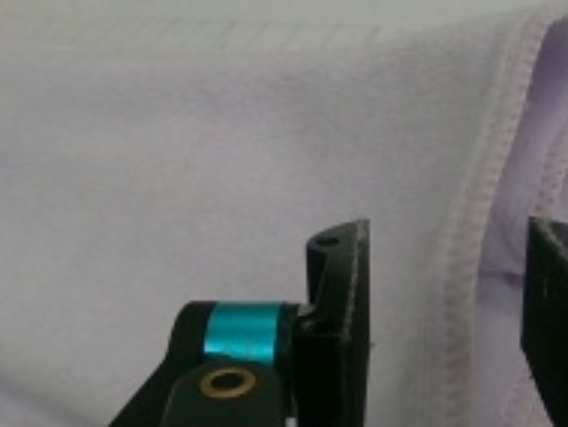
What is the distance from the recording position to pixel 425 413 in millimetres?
104

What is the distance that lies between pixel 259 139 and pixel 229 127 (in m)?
0.01

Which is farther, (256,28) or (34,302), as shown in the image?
(256,28)

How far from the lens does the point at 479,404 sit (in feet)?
0.40

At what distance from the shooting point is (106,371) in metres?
0.18

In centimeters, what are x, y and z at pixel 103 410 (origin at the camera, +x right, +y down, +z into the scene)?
(-4.7, 5.2, 17.8)

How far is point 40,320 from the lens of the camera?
0.678 feet

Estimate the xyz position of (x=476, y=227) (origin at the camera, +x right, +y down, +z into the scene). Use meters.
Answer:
(0.031, 0.002, 0.103)

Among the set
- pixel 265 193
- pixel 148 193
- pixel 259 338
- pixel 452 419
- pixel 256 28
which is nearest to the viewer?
pixel 259 338

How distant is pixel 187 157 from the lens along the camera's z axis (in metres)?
0.21

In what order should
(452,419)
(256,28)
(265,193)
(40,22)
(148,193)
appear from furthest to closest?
(40,22) → (256,28) → (148,193) → (265,193) → (452,419)

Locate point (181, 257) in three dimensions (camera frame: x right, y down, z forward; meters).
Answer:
(-0.028, 0.013, 0.194)

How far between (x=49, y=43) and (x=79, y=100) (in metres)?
0.15

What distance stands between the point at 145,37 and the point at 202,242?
182mm

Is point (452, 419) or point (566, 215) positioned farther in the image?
point (566, 215)

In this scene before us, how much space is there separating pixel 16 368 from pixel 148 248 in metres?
0.05

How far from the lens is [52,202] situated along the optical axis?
0.757 feet

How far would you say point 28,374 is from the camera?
0.20 meters

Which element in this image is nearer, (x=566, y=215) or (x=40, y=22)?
(x=566, y=215)

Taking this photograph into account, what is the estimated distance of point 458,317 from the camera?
102 millimetres

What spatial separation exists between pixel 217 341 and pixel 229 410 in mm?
14

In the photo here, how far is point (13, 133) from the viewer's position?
0.26 m

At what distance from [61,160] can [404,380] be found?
16.4 centimetres
